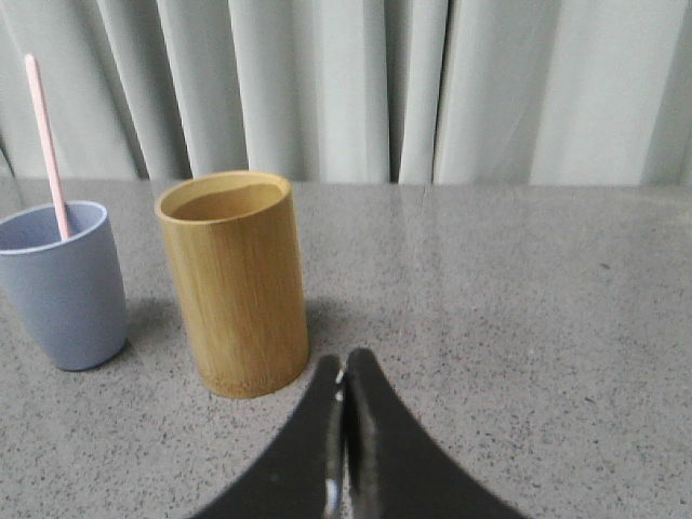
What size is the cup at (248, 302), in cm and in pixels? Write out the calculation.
Real span ≈ 14.9 cm
Opposite edges: (217, 174), (271, 392)
Span in the image = √((271 - 217)² + (392 - 174)²) = 225 px
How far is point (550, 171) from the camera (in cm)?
66.2
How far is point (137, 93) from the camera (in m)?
0.69
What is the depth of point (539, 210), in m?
0.58
